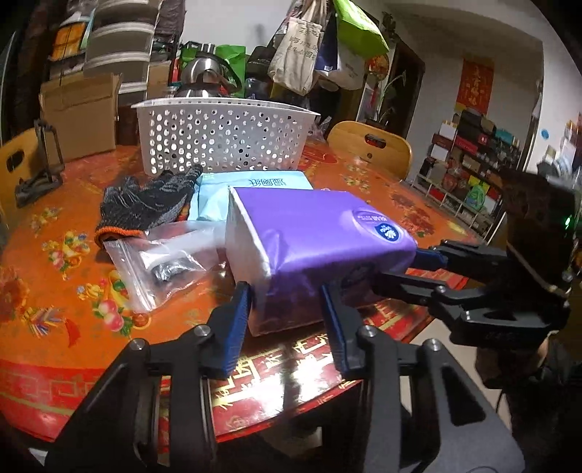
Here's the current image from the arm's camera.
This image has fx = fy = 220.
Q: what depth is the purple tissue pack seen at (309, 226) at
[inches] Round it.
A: roughly 5 inches
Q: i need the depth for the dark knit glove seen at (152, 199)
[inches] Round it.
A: roughly 9 inches
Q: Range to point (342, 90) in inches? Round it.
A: roughly 43 inches
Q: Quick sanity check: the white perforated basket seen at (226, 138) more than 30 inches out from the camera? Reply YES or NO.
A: NO
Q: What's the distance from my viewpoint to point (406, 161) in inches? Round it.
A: roughly 29 inches
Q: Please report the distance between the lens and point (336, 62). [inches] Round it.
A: roughly 29 inches
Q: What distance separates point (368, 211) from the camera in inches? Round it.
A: roughly 6 inches
